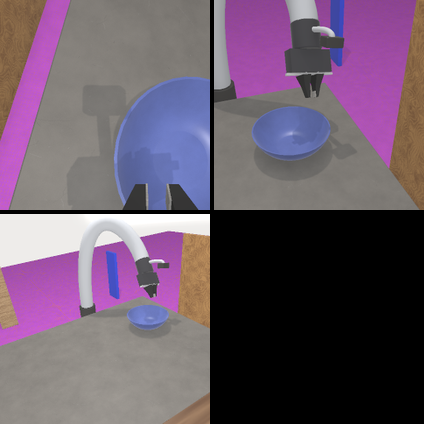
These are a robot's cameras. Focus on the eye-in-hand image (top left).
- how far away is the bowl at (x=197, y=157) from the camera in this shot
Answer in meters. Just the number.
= 0.231
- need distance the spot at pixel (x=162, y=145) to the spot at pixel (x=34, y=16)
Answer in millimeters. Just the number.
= 935
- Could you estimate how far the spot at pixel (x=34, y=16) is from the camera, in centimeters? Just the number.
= 96.8
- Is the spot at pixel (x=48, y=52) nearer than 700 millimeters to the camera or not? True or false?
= False.
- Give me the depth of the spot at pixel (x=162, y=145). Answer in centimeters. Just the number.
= 23.5
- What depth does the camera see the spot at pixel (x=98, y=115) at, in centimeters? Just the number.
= 24.8
